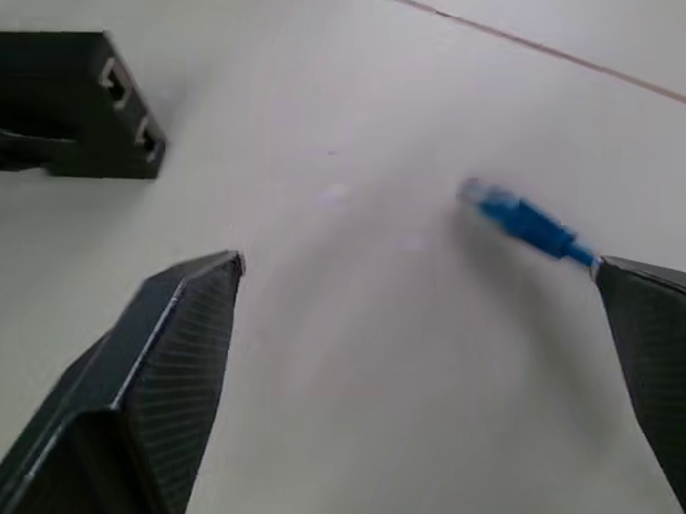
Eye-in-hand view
Which is farther out, the spot at pixel (402, 4) or the spot at pixel (125, 154)? Reply in plain English.

Checking the spot at pixel (402, 4) against the spot at pixel (125, 154), the farther from the camera turns out to be the spot at pixel (402, 4).

3 cm — is the spot at pixel (137, 392) closer than that to the camera? Reply YES or NO.

NO

How far does the camera sit from the spot at pixel (513, 345)? Reply in plain English.

The camera's distance to the spot at pixel (513, 345) comes out to 14 cm.

Please estimate how far the spot at pixel (147, 491) lies from the spot at pixel (219, 309). Reply in plain English.

The direct distance between the spot at pixel (147, 491) and the spot at pixel (219, 309) works out to 3 cm.

which is nearer, the spot at pixel (219, 309) or the spot at pixel (158, 487)
Reply in plain English.

Looking at the spot at pixel (219, 309) and the spot at pixel (158, 487), what sits nearer the lens is the spot at pixel (158, 487).

What's the distance between the spot at pixel (125, 154) and the spot at pixel (137, 392)? Reply in plain English.

distance from the spot at pixel (125, 154) to the spot at pixel (137, 392) is roughly 15 cm

I want to know how far the spot at pixel (147, 491) is from the camera. Reply in plain English.

From where the picture was taken, the spot at pixel (147, 491) is about 6 cm away.

Report the point-to-point distance between the spot at pixel (158, 487) and the spot at pixel (402, 4). Reply in plain English.

distance from the spot at pixel (158, 487) to the spot at pixel (402, 4) is roughly 22 cm

